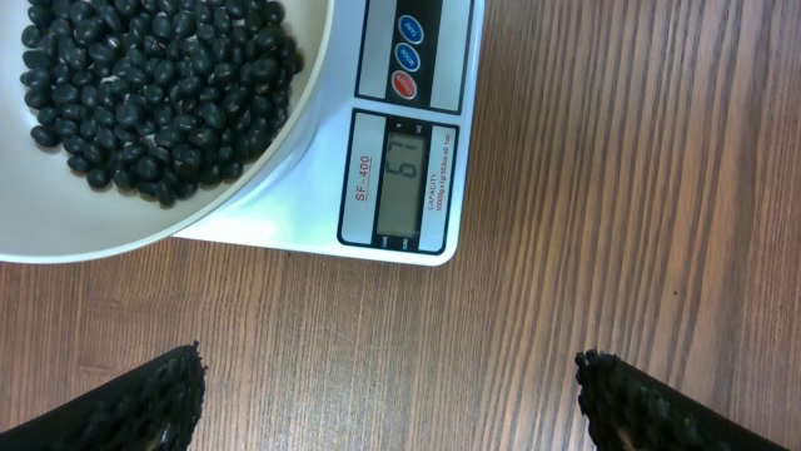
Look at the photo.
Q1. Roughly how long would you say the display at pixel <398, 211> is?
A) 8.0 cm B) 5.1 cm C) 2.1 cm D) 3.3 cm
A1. B

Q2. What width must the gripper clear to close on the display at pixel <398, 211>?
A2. 2.0 cm

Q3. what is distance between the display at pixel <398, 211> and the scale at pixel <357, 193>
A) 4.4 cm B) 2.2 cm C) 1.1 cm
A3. B

